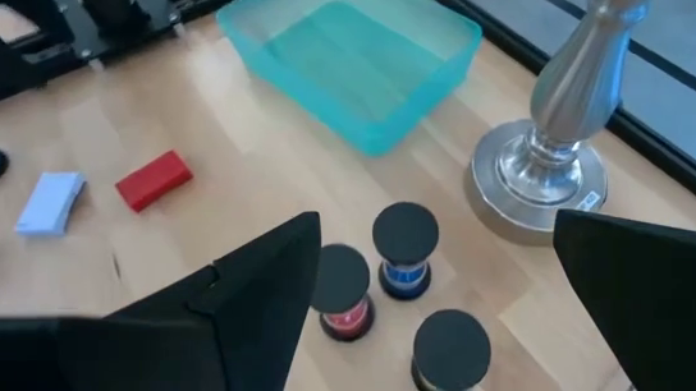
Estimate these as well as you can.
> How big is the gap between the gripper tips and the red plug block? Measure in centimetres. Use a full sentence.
The straight-line distance between the gripper tips and the red plug block is 39 centimetres.
